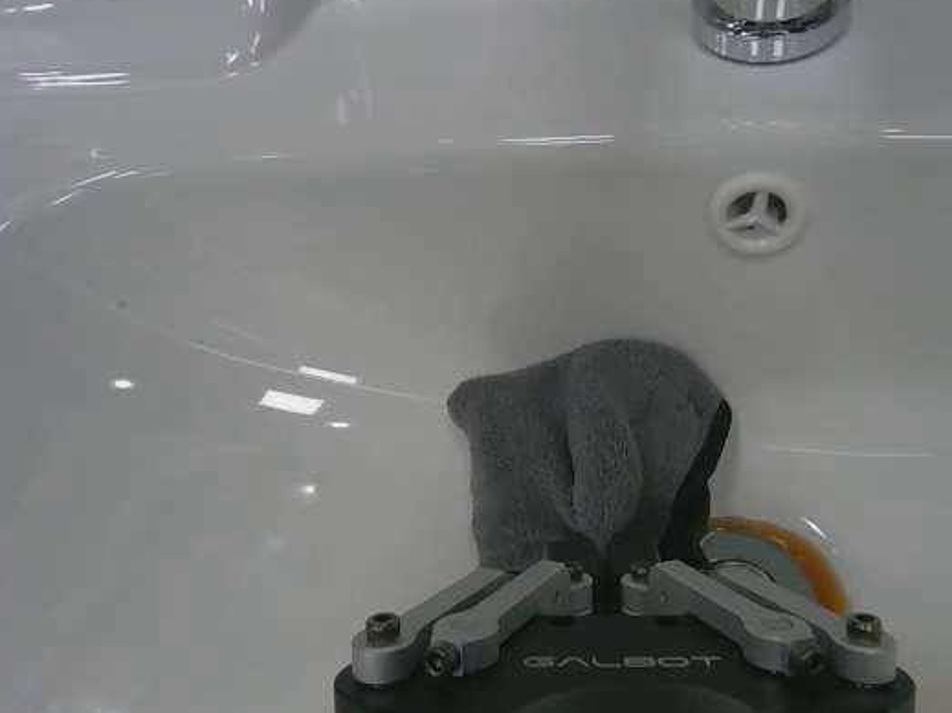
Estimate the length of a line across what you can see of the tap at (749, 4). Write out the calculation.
Physical size ≈ 4.8 cm
Edges: (692, 4), (848, 4)
Apparent size = 848 − 692 = 156 px
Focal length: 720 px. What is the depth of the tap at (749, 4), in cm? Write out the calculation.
Depth = focal length × physical size ÷ apparent size = 720 × 4.8 ÷ 156 = 22.2 cm
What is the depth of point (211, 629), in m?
0.262
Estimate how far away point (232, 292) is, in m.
0.270
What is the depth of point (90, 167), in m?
0.258
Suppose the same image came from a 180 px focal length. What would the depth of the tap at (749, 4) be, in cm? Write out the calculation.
Depth = focal length × physical size ÷ apparent size = 180 × 4.8 ÷ 156 = 5.5 cm
